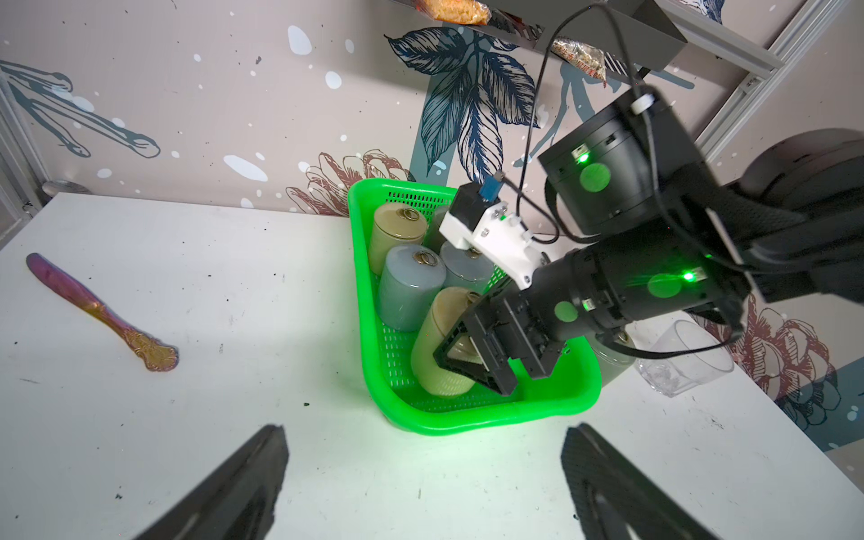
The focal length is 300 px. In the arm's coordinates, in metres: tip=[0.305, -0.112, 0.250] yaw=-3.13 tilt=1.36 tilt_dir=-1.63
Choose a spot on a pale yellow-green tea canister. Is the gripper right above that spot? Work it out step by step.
Pale yellow-green tea canister: pixel (438, 336)
Going straight down, the gripper lands: below the image
Error right in the image: about 0.048 m
Error up in the image: about 0.136 m
Image right, in the arm's axes = (cos(yaw), sin(yaw)) = (cos(-3.13), sin(-3.13)) = (-1.000, -0.012)
Image up, in the arm's axes = (-sin(yaw), cos(yaw)) = (0.012, -1.000)
Move = error right * image right + error up * image up = 0.048 * (-1.000, -0.012) + 0.136 * (0.012, -1.000) = (-0.046, -0.137) m
New position = tip + move = (0.305, -0.112) + (-0.046, -0.137) = (0.259, -0.249) m
Length of the move = sqrt((-0.046)^2 + (-0.137)^2) = 0.145 m
Lined up (within 0.02 m)? 0.145 >= 0.02, so no
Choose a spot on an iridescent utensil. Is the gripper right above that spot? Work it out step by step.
Iridescent utensil: pixel (98, 312)
Going straight down, the gripper lands: below the image
Error right in the image: about -0.299 m
Error up in the image: about 0.180 m
Image right, in the arm's axes = (cos(yaw), sin(yaw)) = (cos(-3.13), sin(-3.13)) = (-1.000, -0.012)
Image up, in the arm's axes = (-sin(yaw), cos(yaw)) = (0.012, -1.000)
Move = error right * image right + error up * image up = -0.299 * (-1.000, -0.012) + 0.180 * (0.012, -1.000) = (0.301, -0.176) m
New position = tip + move = (0.305, -0.112) + (0.301, -0.176) = (0.606, -0.288) m
Length of the move = sqrt(0.301^2 + (-0.176)^2) = 0.349 m
Lined up (within 0.02 m)? 0.349 >= 0.02, so no
